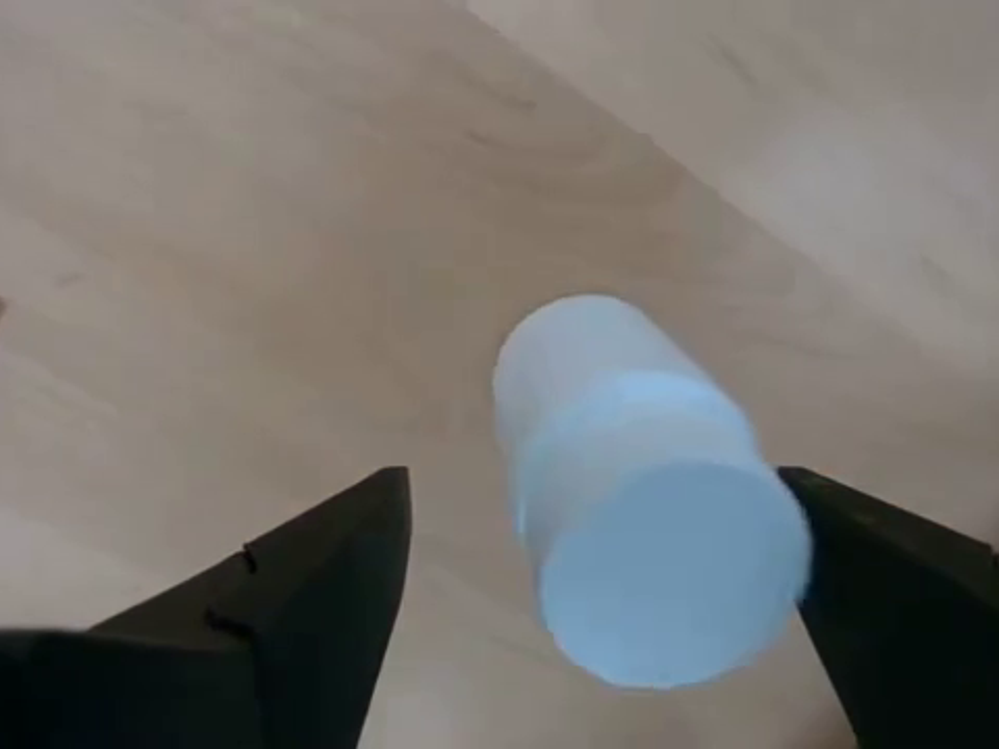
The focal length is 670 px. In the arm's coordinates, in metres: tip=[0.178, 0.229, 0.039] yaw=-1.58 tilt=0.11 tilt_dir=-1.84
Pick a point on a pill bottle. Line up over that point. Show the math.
Pill bottle: pixel (646, 510)
Going straight down, the gripper lands at: (587, 491)
Gap right in the image ≈ 0.002 m
Gap up in the image ≈ 0.012 m (measured in the arm's xy plane; from this camera angle, the point appears below the landing spot)
Image right, in the arm's axes = (cos(yaw), sin(yaw)) = (cos(-1.58), sin(-1.58)) = (-0.009, -1.000)
Image up, in the arm's axes = (-sin(yaw), cos(yaw)) = (1.000, -0.009)
Move = gap right × image right + gap up × image up = 0.002 × (-0.009, -1.000) + 0.012 × (1.000, -0.009) = (0.012, -0.002) m
Target = tip + move = (0.178, 0.229) + (0.012, -0.002) = (0.190, 0.227) m
Length of the move = √(0.012² + (-0.002)²) = 0.012 m
Lined up to begin with (within 0.02 m)? 0.012 < 0.02, so yes
